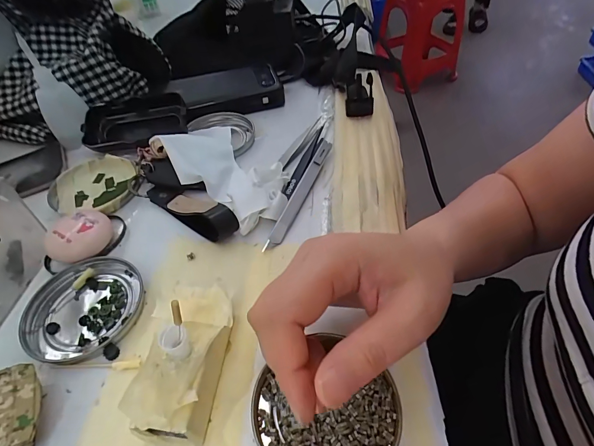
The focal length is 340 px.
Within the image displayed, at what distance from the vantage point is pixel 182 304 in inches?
8.23

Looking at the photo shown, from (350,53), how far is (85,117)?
1.046 ft

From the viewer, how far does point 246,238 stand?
0.921ft

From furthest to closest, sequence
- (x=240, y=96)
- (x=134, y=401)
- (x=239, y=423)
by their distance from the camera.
(x=240, y=96) → (x=239, y=423) → (x=134, y=401)

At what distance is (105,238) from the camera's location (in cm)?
27.3

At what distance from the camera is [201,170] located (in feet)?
1.034

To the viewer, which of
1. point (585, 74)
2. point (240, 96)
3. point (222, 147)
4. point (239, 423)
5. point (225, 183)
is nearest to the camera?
point (239, 423)

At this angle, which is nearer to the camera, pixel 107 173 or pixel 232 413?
pixel 232 413

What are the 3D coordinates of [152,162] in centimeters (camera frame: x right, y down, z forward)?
(-13.5, -5.7, 32.3)

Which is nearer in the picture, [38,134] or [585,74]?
[38,134]

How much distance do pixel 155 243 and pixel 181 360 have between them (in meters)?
0.129

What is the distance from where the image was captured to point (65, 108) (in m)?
0.354

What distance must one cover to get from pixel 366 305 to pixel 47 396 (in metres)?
0.203

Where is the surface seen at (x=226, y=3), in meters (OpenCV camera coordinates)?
(-0.107, -0.332, 0.521)

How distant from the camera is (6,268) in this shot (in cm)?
25.5

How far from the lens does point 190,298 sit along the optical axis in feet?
0.690

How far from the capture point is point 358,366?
13.9 cm

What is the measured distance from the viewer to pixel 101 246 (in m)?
0.270

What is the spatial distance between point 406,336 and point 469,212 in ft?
0.579

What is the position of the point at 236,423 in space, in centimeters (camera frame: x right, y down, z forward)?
(-3.4, 11.2, 19.3)

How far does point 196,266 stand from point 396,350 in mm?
171

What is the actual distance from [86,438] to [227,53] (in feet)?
1.713

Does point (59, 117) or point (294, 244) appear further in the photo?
point (59, 117)
